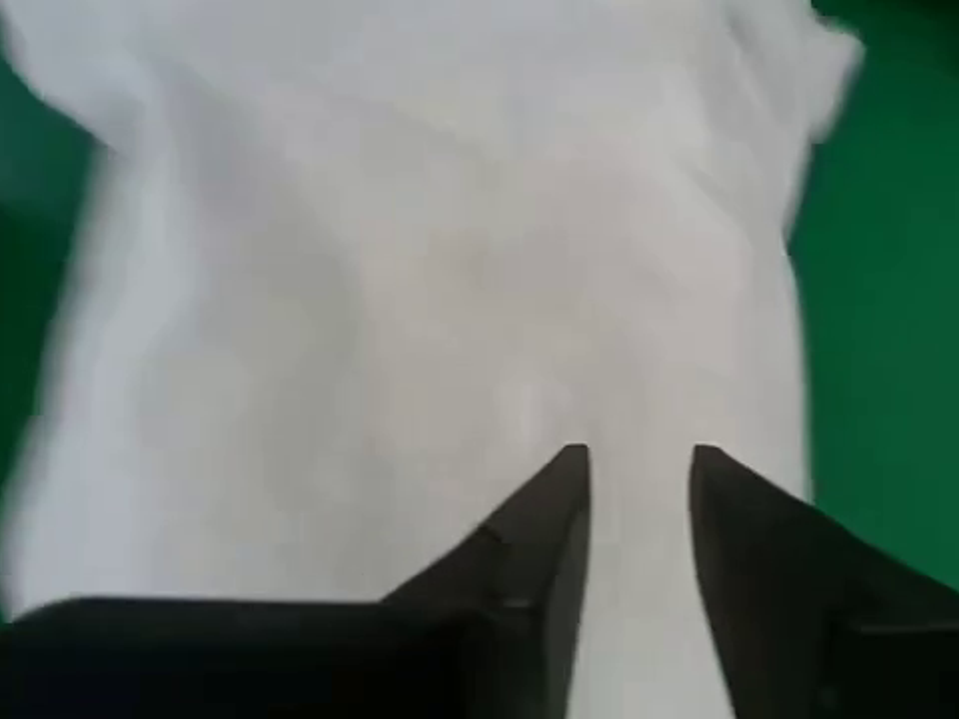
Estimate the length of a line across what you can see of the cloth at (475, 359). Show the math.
Actual size: about 30.1 cm
Opposite edges: (48, 359), (800, 359)
Apparent size = 800 - 48 = 752 px
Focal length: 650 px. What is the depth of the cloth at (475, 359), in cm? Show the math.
Depth = focal length * actual size / apparent size = 650 * 30.1 / 752 = 26.0 cm
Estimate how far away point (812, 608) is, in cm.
6.2
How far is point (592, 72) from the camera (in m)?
0.258
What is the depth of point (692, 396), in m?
0.225
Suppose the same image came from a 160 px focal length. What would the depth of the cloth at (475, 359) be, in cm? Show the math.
Depth = focal length * actual size / apparent size = 160 * 30.1 / 752 = 6.4 cm
